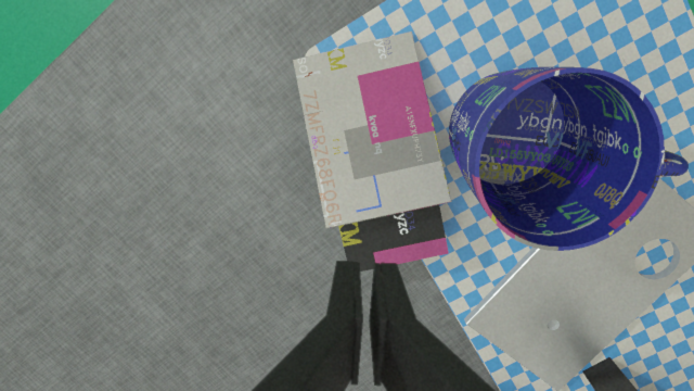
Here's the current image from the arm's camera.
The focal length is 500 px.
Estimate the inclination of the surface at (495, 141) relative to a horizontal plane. 0 degrees.
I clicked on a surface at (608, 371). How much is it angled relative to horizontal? 90 degrees.
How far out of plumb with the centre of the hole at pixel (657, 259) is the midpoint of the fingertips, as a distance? 0.250 m.
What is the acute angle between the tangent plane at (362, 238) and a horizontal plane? 0 degrees.
